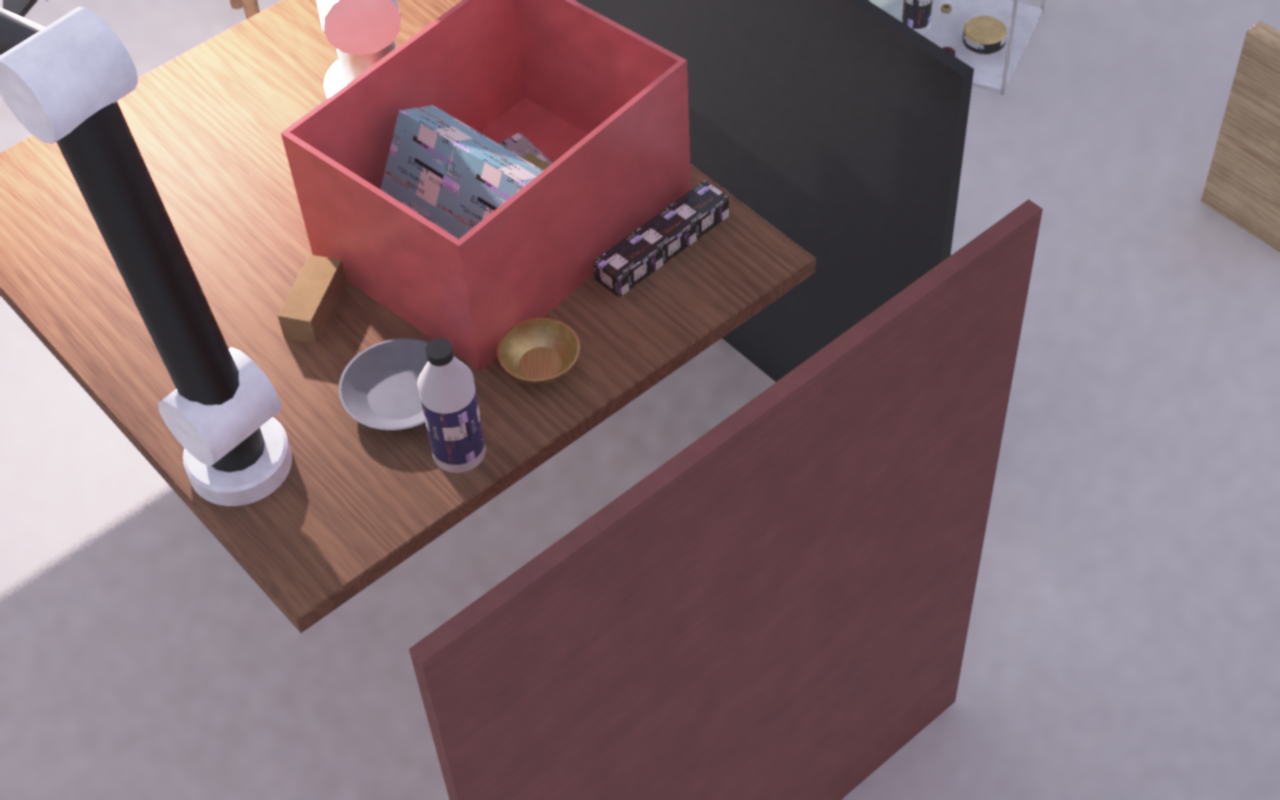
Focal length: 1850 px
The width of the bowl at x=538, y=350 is 0.10 meters.
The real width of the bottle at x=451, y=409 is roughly 0.06 meters.
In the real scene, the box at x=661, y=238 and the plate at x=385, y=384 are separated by 0.39 meters, point to point.
